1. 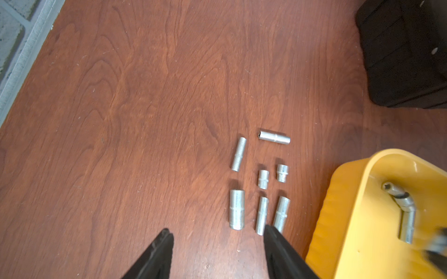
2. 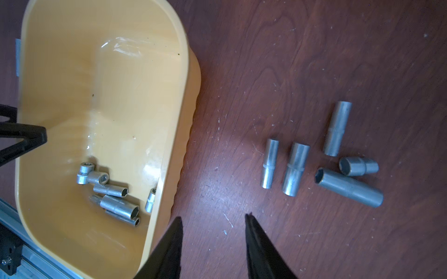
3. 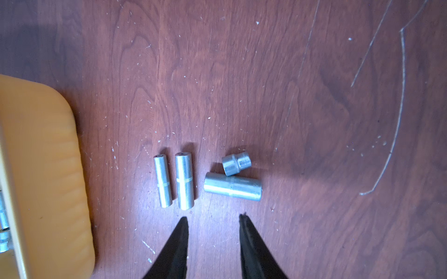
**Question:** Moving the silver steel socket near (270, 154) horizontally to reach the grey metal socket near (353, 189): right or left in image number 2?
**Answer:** right

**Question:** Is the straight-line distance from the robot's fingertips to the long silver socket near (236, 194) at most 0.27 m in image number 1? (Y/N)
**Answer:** Y

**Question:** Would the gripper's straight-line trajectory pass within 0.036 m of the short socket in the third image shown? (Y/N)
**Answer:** Y

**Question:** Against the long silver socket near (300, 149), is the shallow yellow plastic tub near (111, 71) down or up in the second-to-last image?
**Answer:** up

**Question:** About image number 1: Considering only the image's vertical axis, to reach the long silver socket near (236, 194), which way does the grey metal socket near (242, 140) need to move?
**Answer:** down

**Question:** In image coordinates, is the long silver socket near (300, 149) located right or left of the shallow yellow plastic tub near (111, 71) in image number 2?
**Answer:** right

